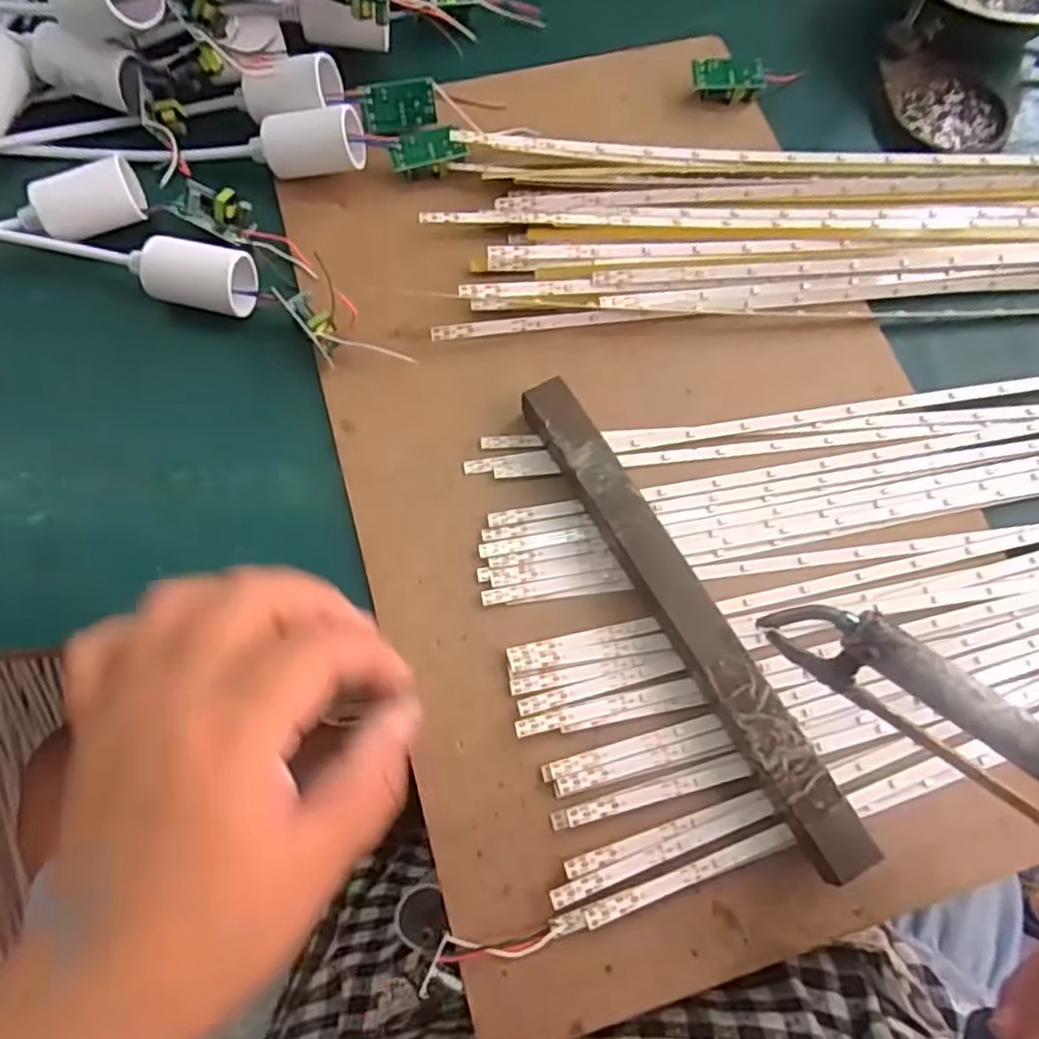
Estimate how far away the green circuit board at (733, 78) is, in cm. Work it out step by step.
Opposite edges: (691, 80), (765, 80)
Physical size ≈ 4.0 cm
Size in pixels = 765 − 691 = 74 px
Focal length ≈ 710 px
Distance from the camera = focal length × physical size ÷ size in pixels = 710 × 4.0 ÷ 74 = 38.4 cm
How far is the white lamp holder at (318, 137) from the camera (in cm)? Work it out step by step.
Opposite edges: (259, 152), (365, 135)
Physical size ≈ 5.1 cm
Size in pixels = √((365 − 259)² + (152 − 135)²) = 107 px
Distance from the camera = focal length × physical size ÷ size in pixels = 710 × 5.1 ÷ 107 = 33.8 cm
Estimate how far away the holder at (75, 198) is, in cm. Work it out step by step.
Opposite edges: (21, 223), (140, 184)
Physical size ≈ 5.9 cm
Size in pixels = √((140 − 21)² + (223 − 184)²) = 125 px
Distance from the camera = focal length × physical size ÷ size in pixels = 710 × 5.9 ÷ 125 = 33.5 cm
